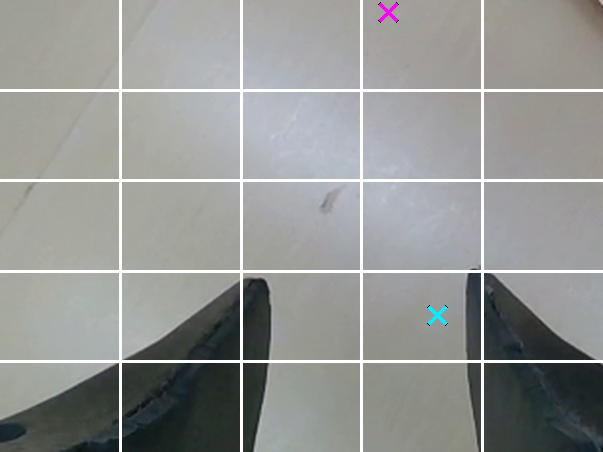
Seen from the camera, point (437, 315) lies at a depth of 31.4 cm.
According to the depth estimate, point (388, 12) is 34.4 cm from the camera.
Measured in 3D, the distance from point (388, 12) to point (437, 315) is 14.1 cm.
